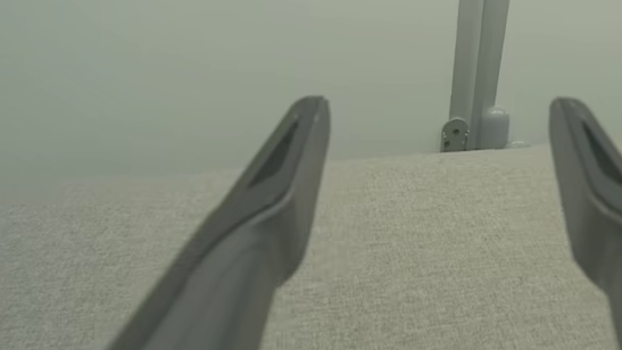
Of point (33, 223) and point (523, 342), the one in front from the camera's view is point (523, 342).
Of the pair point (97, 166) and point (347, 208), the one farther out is point (97, 166).
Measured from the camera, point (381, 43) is 64.3 centimeters away.
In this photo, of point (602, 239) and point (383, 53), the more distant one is point (383, 53).
